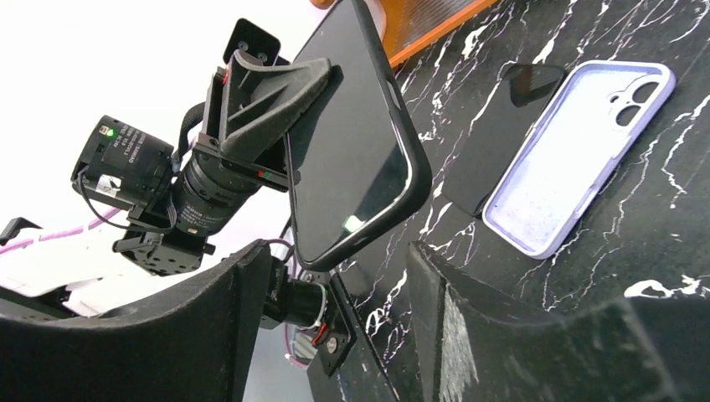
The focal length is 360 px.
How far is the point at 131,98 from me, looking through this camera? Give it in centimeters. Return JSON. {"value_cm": 59.2}
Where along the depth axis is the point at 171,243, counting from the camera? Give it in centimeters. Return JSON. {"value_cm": 31.4}
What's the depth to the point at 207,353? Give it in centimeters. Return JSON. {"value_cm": 8.2}
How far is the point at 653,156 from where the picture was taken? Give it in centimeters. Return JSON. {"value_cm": 22.7}
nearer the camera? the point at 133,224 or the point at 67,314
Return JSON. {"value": "point at 133,224"}
